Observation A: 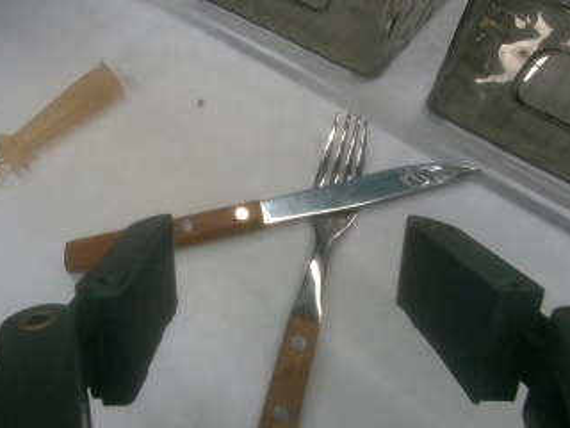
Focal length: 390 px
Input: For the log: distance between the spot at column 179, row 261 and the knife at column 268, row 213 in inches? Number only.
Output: 1.9
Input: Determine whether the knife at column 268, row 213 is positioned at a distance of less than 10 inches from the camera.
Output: Yes.
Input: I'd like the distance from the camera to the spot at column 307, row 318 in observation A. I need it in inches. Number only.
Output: 6.4
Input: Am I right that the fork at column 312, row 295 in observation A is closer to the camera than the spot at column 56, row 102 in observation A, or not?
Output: Yes.
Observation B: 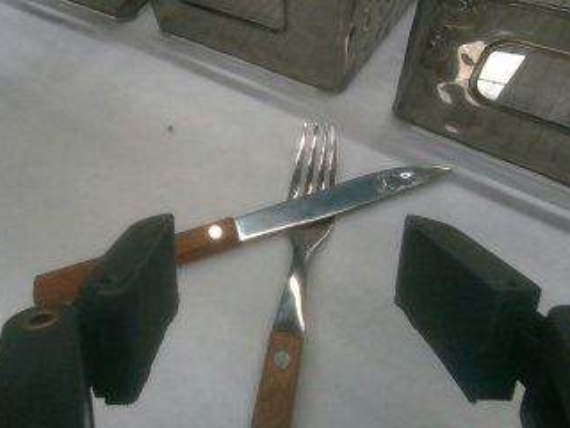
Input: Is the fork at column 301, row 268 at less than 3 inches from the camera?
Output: No.
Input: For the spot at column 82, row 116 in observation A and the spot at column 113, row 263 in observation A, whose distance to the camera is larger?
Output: spot at column 82, row 116 in observation A
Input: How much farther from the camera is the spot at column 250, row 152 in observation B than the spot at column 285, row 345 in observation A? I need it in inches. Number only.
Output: 2.2
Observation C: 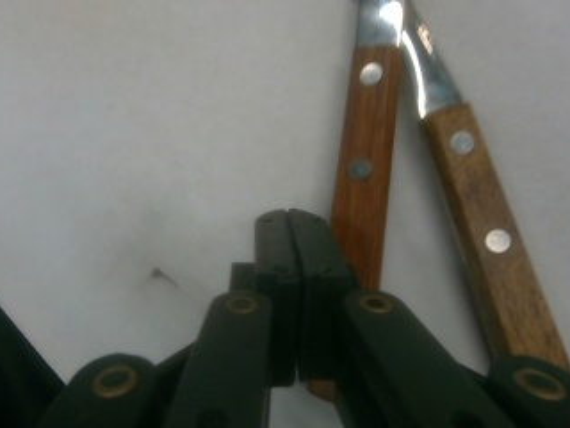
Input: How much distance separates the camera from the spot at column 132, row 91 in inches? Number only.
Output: 4.9
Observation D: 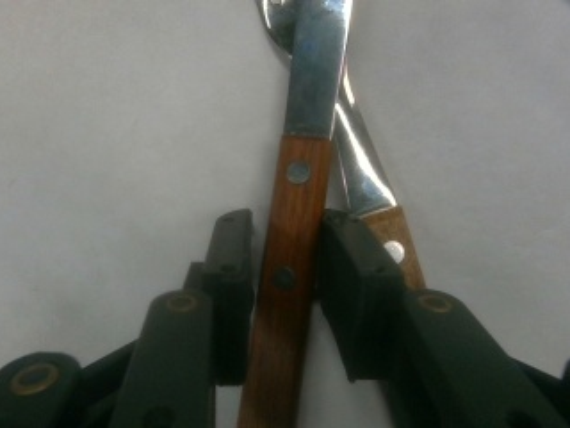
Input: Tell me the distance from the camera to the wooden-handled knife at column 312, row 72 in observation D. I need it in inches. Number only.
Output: 3.4
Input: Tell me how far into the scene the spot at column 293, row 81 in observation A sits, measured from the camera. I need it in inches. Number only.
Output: 9.1
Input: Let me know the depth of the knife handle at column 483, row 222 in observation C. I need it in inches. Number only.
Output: 4.2
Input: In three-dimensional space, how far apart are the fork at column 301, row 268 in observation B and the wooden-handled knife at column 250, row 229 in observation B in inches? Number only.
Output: 1.2
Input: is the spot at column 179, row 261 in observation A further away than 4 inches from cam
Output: Yes.
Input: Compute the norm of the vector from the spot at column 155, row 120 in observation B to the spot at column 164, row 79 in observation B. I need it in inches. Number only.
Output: 1.4
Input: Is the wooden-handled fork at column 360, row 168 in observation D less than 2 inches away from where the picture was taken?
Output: No.
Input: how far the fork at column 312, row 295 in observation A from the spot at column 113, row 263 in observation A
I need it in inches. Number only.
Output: 4.4
